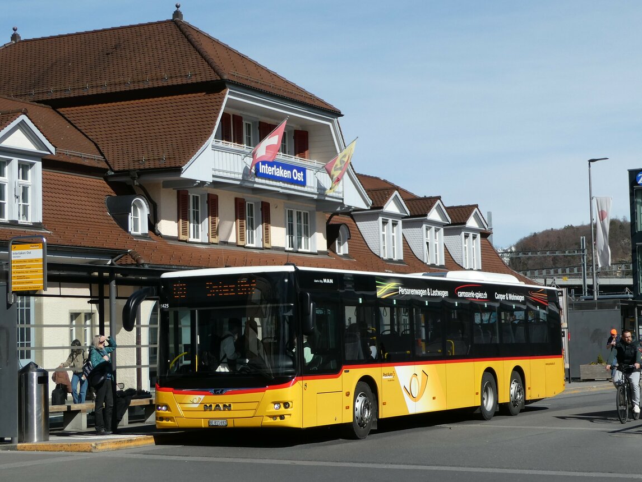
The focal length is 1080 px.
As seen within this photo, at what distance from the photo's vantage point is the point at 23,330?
24.3 m

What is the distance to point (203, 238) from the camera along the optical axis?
3380 cm

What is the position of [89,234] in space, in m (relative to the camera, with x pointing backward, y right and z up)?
(-28.02, -5.99, 0.17)

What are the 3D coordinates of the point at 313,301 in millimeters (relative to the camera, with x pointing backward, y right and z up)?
(-17235, -116, -956)

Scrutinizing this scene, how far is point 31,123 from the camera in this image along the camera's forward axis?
27.4 metres

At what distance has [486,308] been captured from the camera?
22731 millimetres

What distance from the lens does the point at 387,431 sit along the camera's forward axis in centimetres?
2006

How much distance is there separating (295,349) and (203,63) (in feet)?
64.7

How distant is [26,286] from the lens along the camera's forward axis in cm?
1660

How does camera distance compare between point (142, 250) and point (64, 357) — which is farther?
point (142, 250)

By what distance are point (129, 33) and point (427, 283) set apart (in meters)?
22.0

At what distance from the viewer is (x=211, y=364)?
16.9 m

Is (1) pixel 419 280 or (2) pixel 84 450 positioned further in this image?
(1) pixel 419 280

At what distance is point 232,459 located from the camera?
15.3 meters

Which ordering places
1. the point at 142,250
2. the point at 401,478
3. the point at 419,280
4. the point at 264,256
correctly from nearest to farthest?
the point at 401,478 < the point at 419,280 < the point at 142,250 < the point at 264,256

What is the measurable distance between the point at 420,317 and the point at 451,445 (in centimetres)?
396

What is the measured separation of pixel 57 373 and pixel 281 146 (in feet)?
53.9

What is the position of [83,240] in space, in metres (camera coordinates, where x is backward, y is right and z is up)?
(-27.31, -6.00, 0.01)

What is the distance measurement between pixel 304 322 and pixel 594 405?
1265cm

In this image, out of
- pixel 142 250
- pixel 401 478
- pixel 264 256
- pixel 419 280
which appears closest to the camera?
pixel 401 478

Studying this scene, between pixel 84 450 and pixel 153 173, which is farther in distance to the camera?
pixel 153 173

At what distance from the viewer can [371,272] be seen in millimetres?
19042

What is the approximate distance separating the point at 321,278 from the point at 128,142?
55.3 ft
